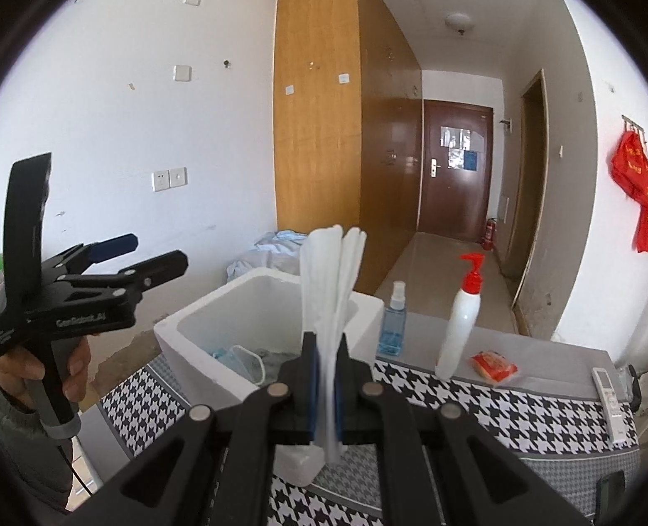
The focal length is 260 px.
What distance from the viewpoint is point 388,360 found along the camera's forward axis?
0.391 meters

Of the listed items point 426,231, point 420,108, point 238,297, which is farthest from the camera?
point 426,231

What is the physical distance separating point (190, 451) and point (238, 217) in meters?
1.451

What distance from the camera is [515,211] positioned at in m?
2.085

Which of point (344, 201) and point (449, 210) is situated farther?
point (449, 210)

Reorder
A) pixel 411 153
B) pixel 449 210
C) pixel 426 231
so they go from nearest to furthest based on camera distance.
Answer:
pixel 411 153 → pixel 449 210 → pixel 426 231

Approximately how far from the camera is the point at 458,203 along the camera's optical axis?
3266 millimetres

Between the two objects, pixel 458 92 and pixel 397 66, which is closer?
pixel 397 66

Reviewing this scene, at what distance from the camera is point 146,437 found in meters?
0.224

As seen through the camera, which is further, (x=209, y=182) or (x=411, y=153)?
(x=411, y=153)

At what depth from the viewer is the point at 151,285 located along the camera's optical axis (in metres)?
0.132

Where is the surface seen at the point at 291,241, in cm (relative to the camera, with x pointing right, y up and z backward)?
(-20.3, 13.6, -157.8)

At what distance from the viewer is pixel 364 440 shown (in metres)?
0.067

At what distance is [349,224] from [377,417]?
4.708ft

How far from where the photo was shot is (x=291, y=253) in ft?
4.720

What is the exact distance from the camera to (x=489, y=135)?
2.668 m

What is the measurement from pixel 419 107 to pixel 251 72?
250.6 cm

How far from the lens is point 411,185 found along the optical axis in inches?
109.44

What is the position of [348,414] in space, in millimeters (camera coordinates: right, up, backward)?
(8, -48, -70)

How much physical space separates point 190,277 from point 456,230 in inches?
138.70

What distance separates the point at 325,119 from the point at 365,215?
2.054ft

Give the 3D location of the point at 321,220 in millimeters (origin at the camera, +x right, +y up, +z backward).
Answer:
(-16, 264, -1553)

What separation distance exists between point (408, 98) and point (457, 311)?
8.756ft
